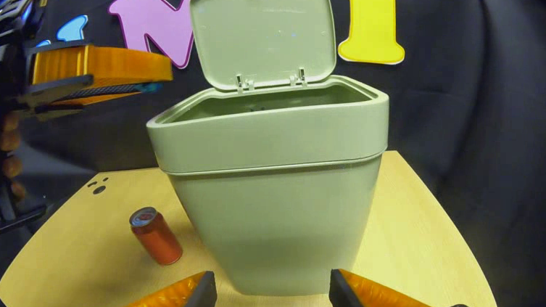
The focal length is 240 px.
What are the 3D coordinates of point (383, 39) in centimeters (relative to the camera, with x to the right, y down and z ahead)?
(23.8, -29.0, 41.1)

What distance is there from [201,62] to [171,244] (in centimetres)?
33.8

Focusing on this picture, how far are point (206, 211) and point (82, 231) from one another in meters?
0.558

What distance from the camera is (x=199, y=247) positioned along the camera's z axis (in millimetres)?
389

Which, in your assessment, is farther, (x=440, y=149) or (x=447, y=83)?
(x=440, y=149)

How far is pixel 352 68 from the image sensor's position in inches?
18.34

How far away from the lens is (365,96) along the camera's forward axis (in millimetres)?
176

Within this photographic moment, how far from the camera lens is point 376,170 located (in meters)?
0.169

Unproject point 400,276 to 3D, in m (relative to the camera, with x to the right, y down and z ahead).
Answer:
(0.188, 0.195, 0.254)

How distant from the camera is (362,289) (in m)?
0.101

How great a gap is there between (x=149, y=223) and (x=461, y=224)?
799 millimetres

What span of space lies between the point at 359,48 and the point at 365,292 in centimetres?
50.0

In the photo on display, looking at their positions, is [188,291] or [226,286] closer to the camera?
[188,291]

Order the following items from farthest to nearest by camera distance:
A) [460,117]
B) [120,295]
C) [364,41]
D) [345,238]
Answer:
1. [460,117]
2. [364,41]
3. [120,295]
4. [345,238]

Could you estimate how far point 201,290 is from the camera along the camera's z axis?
0.338 feet

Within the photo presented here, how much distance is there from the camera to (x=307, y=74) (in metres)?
0.311

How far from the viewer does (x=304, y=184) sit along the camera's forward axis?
168 millimetres

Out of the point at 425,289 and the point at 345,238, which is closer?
the point at 345,238

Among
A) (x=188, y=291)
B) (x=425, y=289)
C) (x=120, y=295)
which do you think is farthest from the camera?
(x=120, y=295)

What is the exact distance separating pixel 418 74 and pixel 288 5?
0.377 m

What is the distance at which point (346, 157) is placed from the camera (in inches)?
6.05

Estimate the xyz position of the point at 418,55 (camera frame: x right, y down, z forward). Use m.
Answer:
(0.337, -0.271, 0.420)

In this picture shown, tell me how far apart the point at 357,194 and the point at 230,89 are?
9.62 inches
